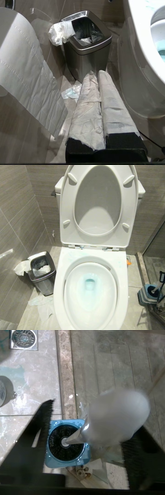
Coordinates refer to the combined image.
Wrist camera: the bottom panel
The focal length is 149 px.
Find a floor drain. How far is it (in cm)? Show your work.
Pixel: (23, 337)
Opposite edges: (9, 340), (37, 340)
Size in the image = 37 - 9 = 28 px
True size ~ 10.1 cm
Distance from the camera = focal length * true size / size in the image = 149 * 10.1 / 28 = 53.7 cm
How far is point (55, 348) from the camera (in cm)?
55.7
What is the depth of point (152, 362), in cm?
62.0
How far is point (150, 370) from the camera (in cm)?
60.9
